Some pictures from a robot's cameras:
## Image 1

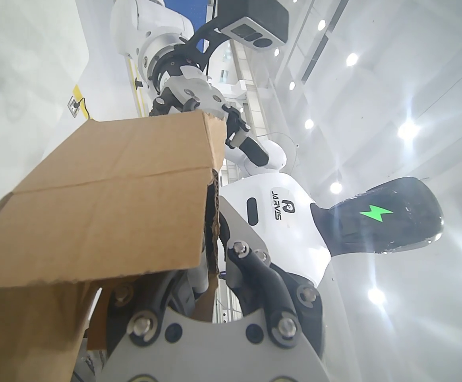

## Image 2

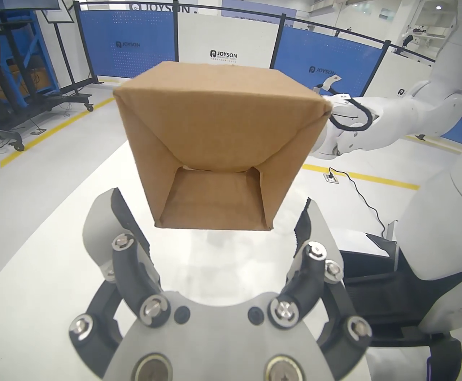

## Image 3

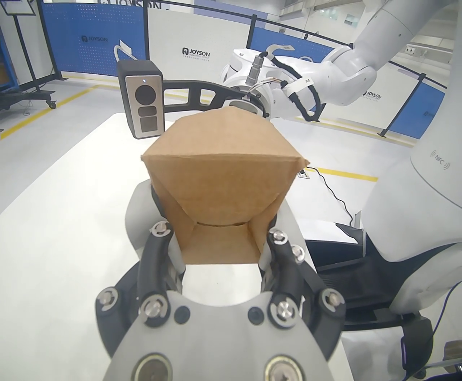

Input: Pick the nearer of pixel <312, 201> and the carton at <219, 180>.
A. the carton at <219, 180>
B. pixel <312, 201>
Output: A
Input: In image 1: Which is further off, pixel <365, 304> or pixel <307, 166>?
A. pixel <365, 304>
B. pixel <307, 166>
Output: B
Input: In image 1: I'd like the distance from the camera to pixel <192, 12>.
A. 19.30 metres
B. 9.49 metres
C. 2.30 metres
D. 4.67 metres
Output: C
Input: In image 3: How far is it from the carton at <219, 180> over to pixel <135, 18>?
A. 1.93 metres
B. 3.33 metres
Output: B
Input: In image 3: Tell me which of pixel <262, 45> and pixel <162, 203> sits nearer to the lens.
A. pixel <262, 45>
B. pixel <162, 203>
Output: B
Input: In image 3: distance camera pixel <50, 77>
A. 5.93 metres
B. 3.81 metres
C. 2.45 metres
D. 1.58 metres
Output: C
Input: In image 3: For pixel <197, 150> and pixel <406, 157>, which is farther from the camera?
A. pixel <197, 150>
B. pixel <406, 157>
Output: B
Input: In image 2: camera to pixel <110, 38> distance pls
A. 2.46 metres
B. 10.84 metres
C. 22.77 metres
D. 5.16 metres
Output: A
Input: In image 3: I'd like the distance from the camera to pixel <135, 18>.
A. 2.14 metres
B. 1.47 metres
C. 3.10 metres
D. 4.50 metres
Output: A
